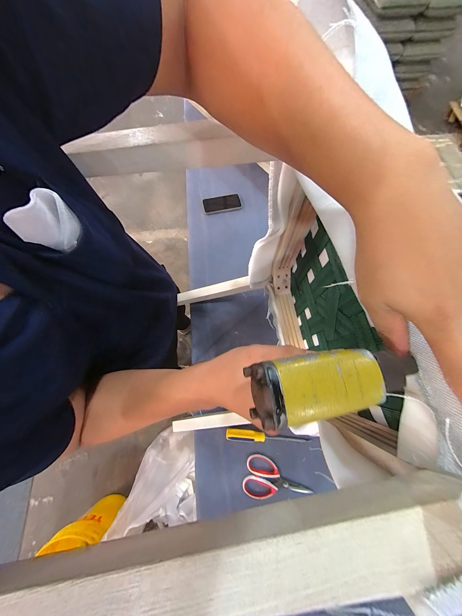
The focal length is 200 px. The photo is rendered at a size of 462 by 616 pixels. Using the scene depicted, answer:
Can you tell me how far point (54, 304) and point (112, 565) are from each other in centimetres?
20.5

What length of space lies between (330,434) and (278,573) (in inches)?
9.66

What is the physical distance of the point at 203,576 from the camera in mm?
128

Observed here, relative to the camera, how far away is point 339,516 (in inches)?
5.51

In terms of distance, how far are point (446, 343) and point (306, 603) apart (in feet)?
0.624

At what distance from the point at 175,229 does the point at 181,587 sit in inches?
72.90

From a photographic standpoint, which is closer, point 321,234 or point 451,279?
point 451,279

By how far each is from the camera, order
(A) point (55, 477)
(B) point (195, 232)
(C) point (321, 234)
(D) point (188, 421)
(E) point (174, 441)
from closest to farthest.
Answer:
(C) point (321, 234)
(D) point (188, 421)
(B) point (195, 232)
(E) point (174, 441)
(A) point (55, 477)

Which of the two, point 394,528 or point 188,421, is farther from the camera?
point 188,421

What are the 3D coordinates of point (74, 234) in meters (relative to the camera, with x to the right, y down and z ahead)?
(-0.141, -0.067, 0.184)

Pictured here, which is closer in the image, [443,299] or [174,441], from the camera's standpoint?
[443,299]

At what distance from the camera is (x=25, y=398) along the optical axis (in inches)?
7.60

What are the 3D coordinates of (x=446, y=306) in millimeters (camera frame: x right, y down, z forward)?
(152, -1, 144)

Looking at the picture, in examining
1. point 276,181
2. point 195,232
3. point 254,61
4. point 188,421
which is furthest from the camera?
point 195,232

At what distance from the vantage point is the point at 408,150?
139 millimetres

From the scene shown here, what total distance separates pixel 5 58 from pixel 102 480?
1.625 metres

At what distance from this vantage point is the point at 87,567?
0.449 feet

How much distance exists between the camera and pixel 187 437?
3.457 ft

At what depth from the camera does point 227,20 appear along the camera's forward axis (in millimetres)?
160

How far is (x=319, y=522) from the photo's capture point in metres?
0.137

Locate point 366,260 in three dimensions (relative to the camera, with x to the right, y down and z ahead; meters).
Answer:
(0.112, -0.039, 0.169)

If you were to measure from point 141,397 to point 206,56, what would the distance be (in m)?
0.363

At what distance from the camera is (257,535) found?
0.446 ft
